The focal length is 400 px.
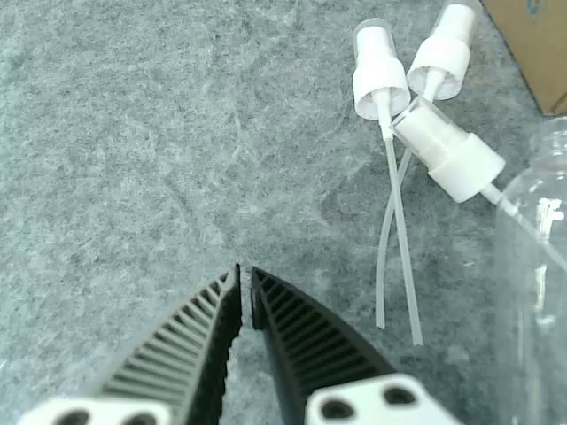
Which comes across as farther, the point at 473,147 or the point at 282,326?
the point at 473,147

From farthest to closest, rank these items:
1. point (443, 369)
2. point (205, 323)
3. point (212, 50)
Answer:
point (212, 50) → point (443, 369) → point (205, 323)

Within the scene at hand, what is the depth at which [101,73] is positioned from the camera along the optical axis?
21.2 cm

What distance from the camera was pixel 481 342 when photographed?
0.478 feet

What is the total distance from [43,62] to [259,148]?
0.451 feet

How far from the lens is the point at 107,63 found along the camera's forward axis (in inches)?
8.38

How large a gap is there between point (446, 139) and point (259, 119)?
0.270 feet

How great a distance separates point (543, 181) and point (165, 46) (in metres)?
0.187

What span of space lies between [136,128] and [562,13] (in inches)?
7.39

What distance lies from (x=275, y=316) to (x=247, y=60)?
13.8 centimetres

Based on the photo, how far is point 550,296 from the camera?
0.471 ft

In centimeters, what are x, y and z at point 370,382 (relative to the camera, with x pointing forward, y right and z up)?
(7.8, 1.7, -3.2)

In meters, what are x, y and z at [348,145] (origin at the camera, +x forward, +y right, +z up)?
(0.175, 0.029, 0.031)

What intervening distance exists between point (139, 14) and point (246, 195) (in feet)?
0.412

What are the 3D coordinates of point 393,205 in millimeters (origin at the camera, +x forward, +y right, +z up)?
(162, 45, 4)

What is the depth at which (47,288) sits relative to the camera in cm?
18.2

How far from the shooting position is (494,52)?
181 millimetres

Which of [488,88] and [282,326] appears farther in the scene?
[488,88]

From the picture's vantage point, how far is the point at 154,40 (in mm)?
212

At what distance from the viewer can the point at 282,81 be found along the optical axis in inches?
7.42

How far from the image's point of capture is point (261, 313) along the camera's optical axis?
0.393 ft

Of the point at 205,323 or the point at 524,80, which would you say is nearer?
the point at 205,323

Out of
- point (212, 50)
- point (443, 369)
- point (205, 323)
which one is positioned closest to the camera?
point (205, 323)
